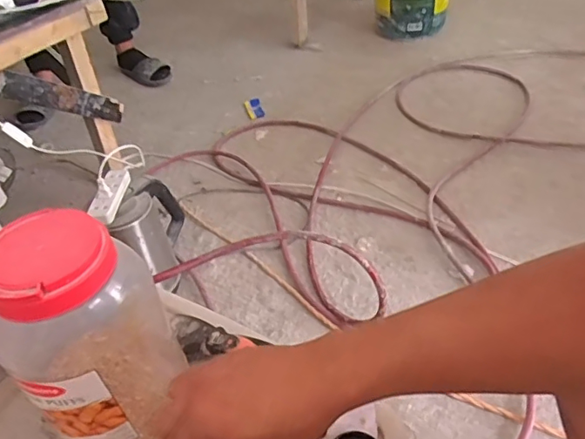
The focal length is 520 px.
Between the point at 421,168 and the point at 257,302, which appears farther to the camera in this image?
the point at 421,168

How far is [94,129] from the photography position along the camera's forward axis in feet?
4.237

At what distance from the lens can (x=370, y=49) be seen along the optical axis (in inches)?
78.76

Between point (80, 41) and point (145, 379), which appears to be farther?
point (80, 41)

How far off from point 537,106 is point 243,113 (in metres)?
0.889

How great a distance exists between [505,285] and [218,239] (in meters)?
0.907

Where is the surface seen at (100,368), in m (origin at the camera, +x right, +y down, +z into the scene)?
(-0.209, 0.162, 0.572)

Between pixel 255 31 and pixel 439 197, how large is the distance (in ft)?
4.240

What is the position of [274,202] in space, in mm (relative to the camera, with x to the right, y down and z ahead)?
(-44, -42, 1293)

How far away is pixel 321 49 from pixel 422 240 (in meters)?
1.167

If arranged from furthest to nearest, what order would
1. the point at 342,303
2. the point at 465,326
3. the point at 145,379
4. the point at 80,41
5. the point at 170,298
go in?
1. the point at 80,41
2. the point at 342,303
3. the point at 170,298
4. the point at 145,379
5. the point at 465,326

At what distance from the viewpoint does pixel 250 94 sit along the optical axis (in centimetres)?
179.9

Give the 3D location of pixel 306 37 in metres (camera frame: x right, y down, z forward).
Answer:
(0.057, -0.725, 2.084)

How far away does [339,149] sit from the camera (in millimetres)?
1465

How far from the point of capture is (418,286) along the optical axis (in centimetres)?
103.1

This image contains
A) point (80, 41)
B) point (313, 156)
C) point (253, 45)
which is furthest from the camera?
point (253, 45)

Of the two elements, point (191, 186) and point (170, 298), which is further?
point (191, 186)

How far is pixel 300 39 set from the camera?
2083mm

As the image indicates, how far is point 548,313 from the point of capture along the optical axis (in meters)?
0.324

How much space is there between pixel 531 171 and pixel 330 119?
595 mm

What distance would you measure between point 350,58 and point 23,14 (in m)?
1.218

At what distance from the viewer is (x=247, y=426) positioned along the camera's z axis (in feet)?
1.086

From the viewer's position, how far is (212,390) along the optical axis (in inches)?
13.73
